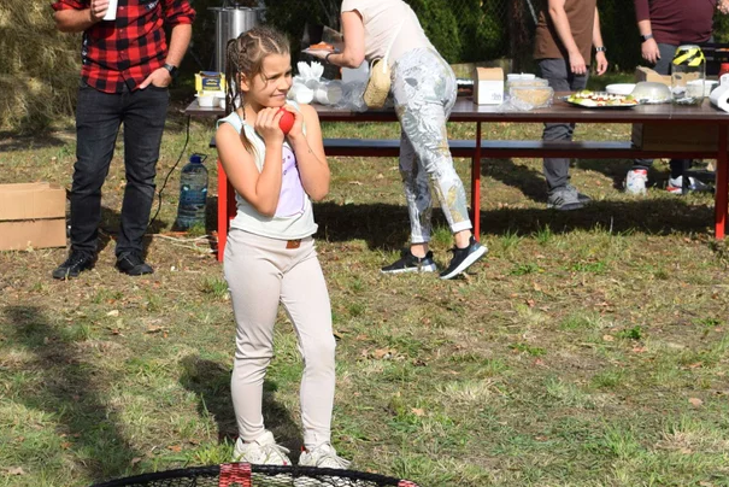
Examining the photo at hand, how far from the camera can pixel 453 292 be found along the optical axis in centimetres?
798

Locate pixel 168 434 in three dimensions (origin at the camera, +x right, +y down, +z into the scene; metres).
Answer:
(-0.76, 0.74, 5.67)

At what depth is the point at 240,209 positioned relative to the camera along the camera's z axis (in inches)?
190

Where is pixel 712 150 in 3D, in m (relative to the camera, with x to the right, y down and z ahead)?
(2.09, -0.56, 9.03)

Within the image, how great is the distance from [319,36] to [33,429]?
4.85 metres

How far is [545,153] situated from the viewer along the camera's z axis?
9.10 m

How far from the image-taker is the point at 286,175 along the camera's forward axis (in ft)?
15.6

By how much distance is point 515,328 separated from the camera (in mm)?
7286

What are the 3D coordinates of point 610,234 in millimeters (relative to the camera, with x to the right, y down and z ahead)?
(1521, -56, 9297)

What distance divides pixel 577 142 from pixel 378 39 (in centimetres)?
187

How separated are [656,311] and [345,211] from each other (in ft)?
9.97

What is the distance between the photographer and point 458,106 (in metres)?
8.77

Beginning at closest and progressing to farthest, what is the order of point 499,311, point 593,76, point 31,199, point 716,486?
point 716,486
point 499,311
point 31,199
point 593,76

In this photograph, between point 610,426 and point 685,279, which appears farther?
point 685,279

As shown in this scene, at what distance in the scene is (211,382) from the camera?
6341mm

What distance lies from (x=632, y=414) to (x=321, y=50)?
317 cm

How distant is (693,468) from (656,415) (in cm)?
65

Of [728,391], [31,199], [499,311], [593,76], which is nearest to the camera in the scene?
[728,391]

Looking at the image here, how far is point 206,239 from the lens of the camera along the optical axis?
9419 mm

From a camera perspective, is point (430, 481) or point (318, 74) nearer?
point (430, 481)

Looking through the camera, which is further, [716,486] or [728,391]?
[728,391]

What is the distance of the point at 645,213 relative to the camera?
10.1 m

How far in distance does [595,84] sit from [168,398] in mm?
12467
